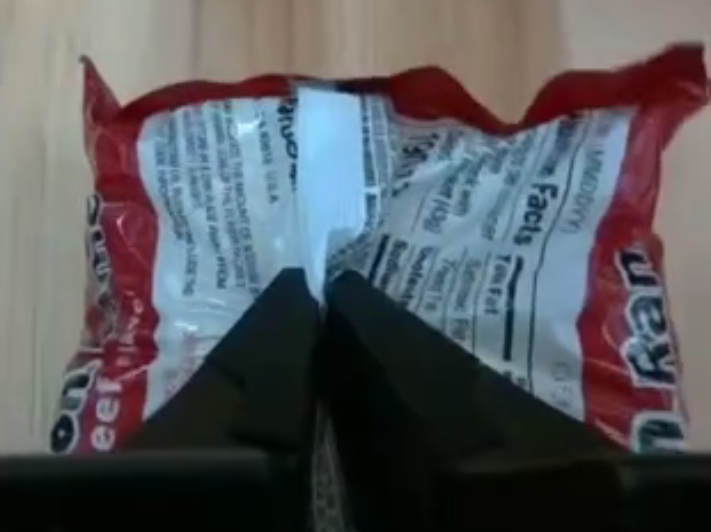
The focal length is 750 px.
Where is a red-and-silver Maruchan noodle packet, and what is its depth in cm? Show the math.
Pixel: (271, 173)
Edge pixels: (87, 250), (660, 247)
Size in pixels = √((660 − 87)² + (250 − 247)²) = 573 px
Actual size ≈ 8.8 cm
Depth = focal length × actual size / size in pixels = 750 × 8.8 / 573 = 11.5 cm
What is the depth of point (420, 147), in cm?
11.9
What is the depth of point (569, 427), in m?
0.062
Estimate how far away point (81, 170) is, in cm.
16.6
